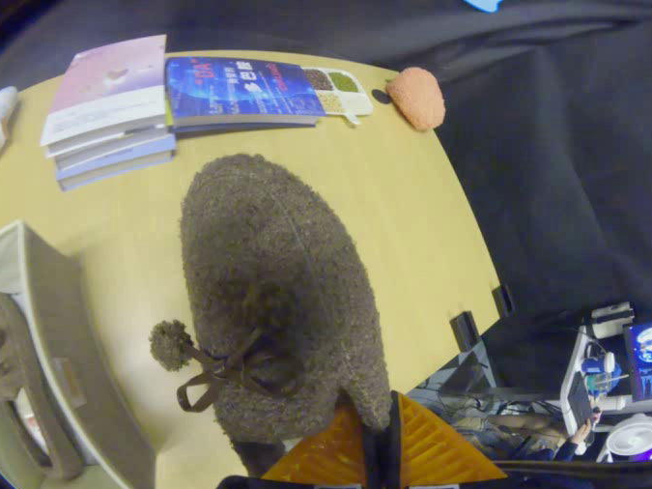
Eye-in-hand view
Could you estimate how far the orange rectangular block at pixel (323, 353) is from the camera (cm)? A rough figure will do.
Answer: no orange rectangular block in view
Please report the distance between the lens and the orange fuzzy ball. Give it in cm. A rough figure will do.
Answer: about 62 cm
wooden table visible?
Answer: yes
